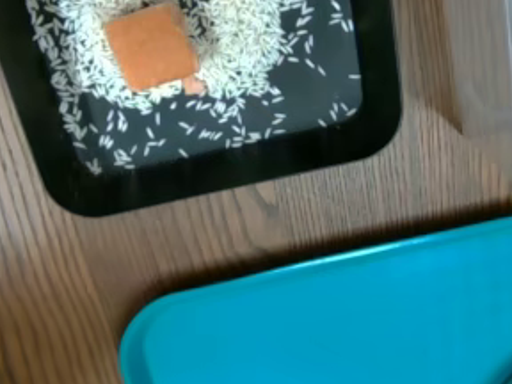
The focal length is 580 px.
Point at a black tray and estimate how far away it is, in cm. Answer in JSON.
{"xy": [96, 196], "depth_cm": 32.5}
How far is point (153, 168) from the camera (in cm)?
33.0
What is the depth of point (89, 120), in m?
0.316
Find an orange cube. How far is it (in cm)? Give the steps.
Position in the image: (146, 38)
Edge pixels: (116, 60), (187, 35)
Apparent span = √((187 - 116)² + (60 - 35)²) = 75 px
Physical span ≈ 3.7 cm
Distance = focal length · physical span / apparent span = 580 · 3.7 / 75 = 28.6 cm
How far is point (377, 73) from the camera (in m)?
0.319
